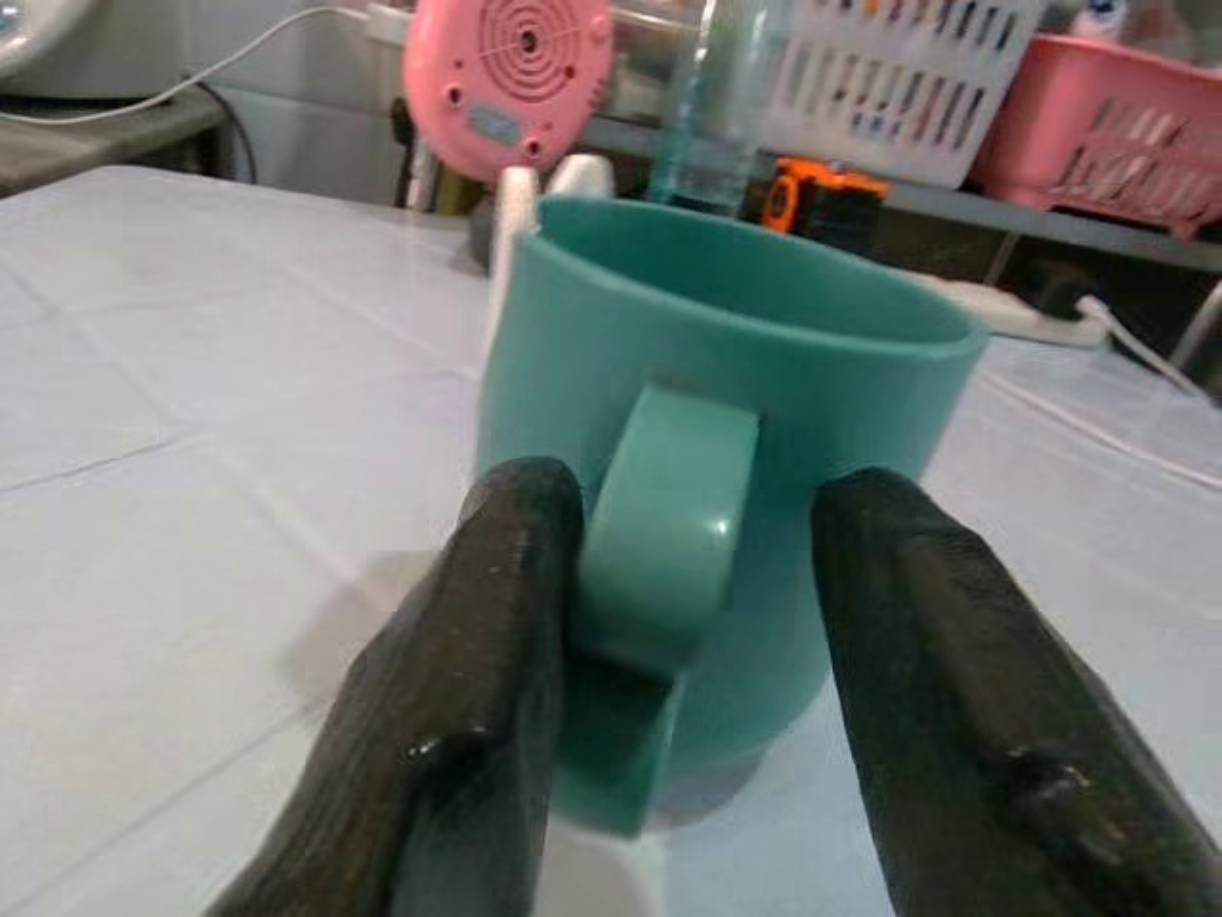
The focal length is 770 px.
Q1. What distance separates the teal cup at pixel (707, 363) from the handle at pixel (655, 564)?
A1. 1.2 in

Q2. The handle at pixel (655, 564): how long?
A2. 2.0 in

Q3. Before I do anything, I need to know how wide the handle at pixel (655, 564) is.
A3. 0.5 in

